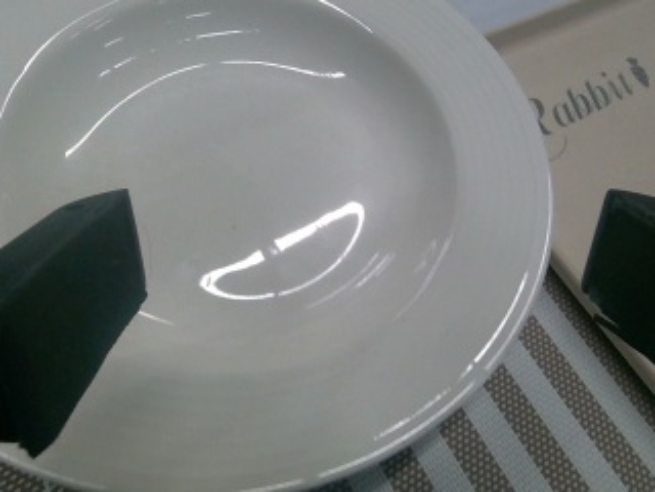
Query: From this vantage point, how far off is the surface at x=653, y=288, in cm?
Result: 7.3
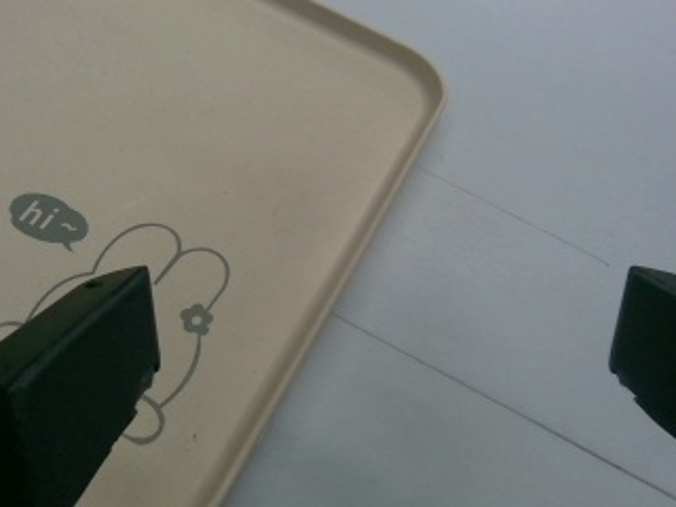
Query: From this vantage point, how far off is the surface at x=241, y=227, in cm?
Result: 19.4
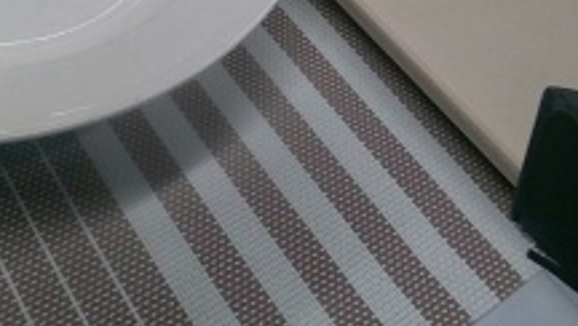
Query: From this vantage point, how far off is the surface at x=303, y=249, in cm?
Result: 17.6
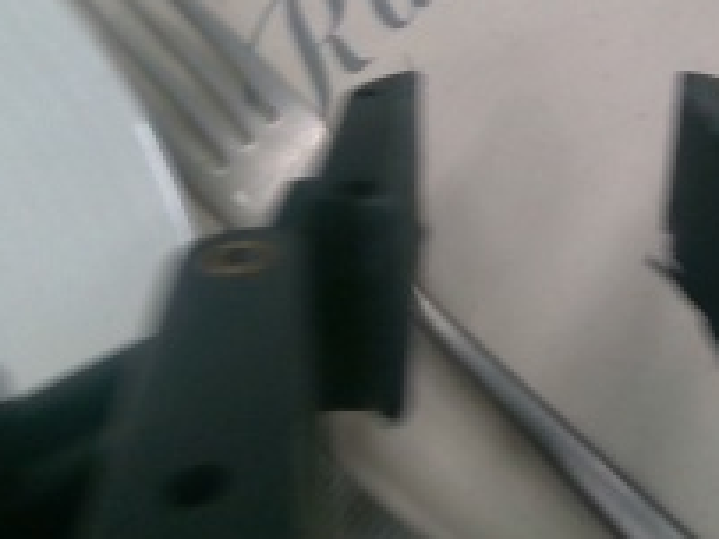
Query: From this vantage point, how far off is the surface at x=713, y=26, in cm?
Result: 13.7
